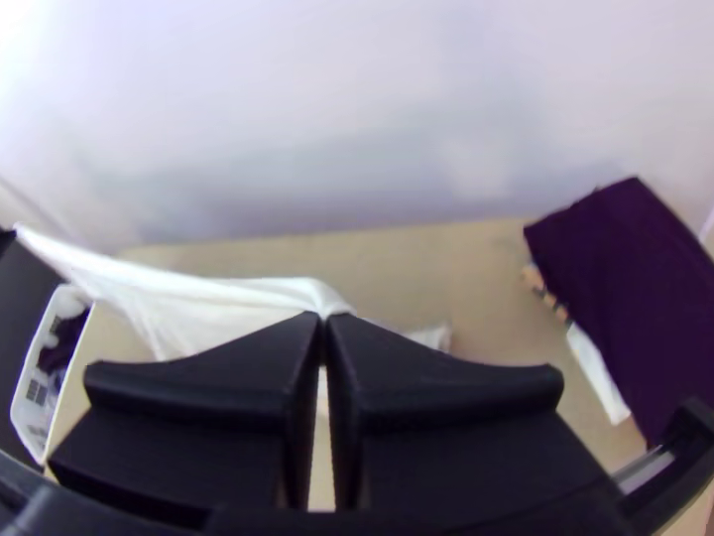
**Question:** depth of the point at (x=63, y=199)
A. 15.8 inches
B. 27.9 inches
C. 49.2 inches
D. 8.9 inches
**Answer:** B

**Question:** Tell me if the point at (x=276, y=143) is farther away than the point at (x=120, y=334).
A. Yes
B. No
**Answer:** B

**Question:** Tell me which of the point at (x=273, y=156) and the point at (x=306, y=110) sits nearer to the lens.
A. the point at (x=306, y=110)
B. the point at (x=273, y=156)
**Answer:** A

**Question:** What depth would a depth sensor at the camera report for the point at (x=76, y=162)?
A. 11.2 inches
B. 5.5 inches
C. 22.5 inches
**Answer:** C

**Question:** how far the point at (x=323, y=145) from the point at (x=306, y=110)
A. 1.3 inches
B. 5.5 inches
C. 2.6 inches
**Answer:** C

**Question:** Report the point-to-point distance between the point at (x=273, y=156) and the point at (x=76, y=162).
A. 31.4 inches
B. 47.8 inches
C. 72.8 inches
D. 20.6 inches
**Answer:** D

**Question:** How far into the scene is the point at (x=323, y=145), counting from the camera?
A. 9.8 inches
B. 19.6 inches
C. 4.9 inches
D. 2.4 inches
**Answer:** B

